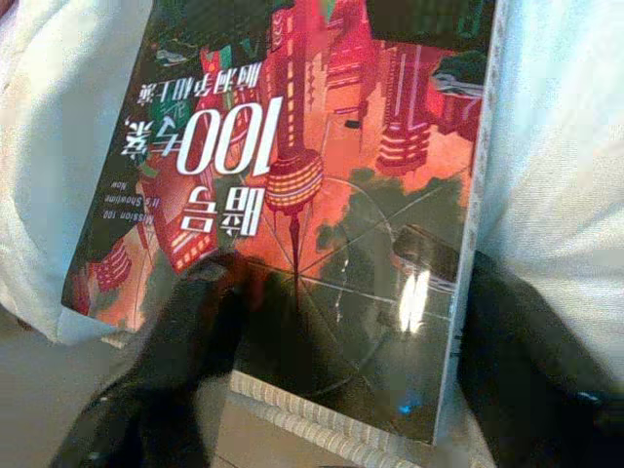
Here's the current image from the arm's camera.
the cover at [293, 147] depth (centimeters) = 10.8
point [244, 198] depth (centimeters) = 11.5
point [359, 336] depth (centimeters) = 8.7
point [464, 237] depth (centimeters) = 7.8
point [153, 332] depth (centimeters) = 6.7
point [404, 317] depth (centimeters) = 8.1
